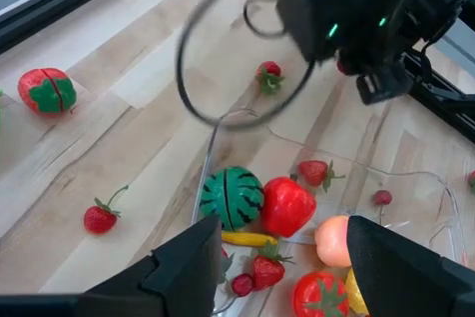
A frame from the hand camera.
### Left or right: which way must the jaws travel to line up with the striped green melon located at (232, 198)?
Left.

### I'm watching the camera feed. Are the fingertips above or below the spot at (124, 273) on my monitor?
Above.

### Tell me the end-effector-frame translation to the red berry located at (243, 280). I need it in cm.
Left by 2.2 cm, down by 14.1 cm, forward by 15.1 cm.

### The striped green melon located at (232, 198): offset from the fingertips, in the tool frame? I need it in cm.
Left by 3.2 cm, down by 6.4 cm, forward by 16.4 cm.

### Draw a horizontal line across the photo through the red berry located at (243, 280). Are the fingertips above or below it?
Above.

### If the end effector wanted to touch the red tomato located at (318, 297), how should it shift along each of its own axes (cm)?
Right by 4.5 cm, down by 14.8 cm, forward by 13.6 cm.

